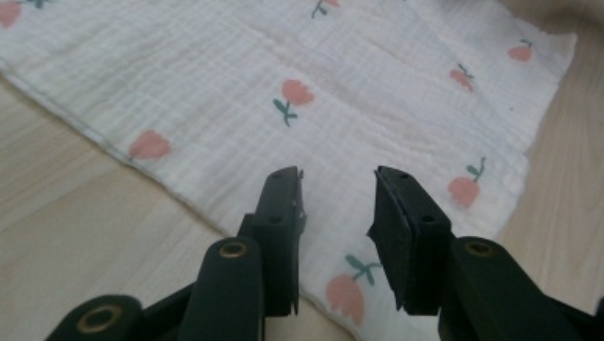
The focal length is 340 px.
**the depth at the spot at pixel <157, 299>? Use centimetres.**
11.5

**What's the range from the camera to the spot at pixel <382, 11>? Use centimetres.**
22.9

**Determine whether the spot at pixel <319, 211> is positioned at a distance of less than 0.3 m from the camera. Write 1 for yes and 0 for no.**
1

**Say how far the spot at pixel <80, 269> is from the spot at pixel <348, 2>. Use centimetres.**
21.1

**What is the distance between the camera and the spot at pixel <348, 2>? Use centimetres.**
22.5

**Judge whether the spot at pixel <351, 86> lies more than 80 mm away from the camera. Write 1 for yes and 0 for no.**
1

